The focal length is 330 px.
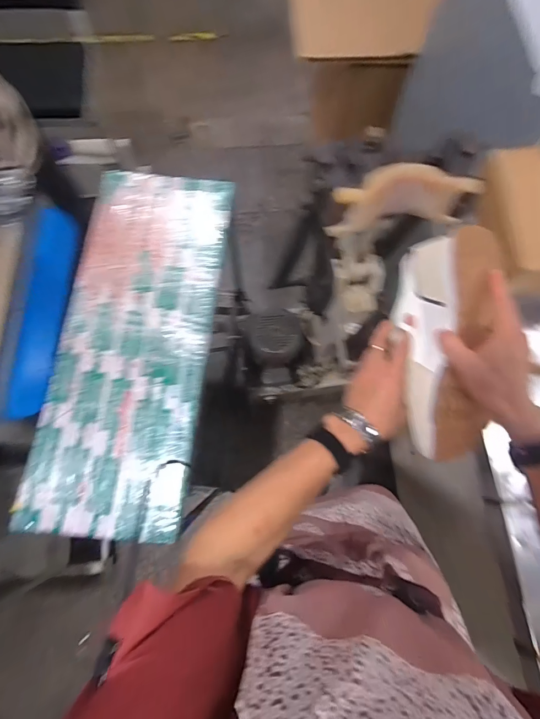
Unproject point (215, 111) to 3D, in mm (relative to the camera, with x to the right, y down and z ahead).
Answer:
(-344, -1575, 2101)

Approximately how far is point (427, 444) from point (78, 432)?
2.149 ft

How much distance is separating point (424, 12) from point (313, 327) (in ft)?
4.226

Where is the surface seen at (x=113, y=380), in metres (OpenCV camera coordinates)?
(-0.341, 0.046, 0.721)

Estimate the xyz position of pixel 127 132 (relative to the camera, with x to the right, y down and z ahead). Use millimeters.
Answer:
(-739, -1175, 1711)

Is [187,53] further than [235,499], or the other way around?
[187,53]

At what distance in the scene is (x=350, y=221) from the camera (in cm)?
46.1

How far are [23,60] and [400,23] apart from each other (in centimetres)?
135.4

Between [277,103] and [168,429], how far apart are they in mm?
2366

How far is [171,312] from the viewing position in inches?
29.90

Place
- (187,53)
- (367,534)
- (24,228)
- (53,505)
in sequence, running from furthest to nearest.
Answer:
(187,53) → (24,228) → (53,505) → (367,534)

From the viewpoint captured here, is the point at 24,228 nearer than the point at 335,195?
No

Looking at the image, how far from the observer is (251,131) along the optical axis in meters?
2.171

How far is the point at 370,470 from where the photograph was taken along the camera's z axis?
130.2cm

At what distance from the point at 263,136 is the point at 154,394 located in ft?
6.959

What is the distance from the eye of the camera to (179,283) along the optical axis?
770 millimetres

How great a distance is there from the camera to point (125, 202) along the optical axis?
0.789m

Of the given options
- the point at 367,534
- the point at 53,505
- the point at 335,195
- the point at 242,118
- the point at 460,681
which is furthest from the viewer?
the point at 242,118

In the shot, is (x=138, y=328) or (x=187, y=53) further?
(x=187, y=53)

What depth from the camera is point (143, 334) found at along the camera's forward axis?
0.743m

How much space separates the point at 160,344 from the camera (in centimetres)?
73.5

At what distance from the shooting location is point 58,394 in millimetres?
705

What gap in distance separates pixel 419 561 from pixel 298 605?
31.0 cm
